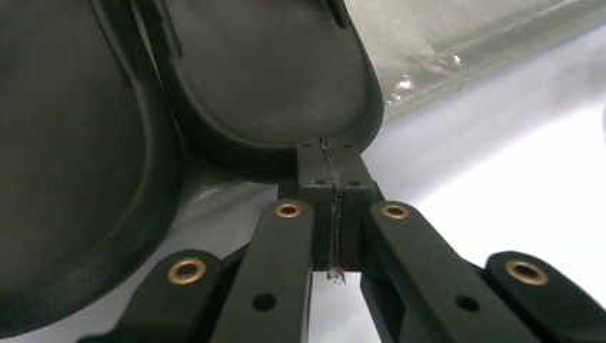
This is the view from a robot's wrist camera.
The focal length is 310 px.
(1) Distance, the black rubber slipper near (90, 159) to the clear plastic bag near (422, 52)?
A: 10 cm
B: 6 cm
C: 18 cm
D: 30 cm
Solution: C
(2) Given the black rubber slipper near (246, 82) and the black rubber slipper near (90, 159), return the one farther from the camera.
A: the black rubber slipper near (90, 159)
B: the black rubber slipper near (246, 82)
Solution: B
